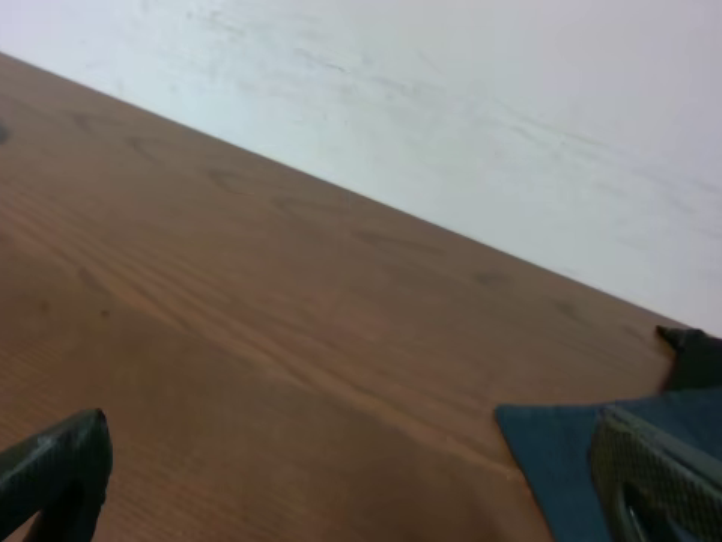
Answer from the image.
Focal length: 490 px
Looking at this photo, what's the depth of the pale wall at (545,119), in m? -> 0.532
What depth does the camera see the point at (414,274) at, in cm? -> 49.9
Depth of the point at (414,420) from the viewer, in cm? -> 33.3
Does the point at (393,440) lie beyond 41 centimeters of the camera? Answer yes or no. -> no
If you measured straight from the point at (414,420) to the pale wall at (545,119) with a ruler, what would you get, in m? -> 0.370
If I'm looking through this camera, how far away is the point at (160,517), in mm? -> 231
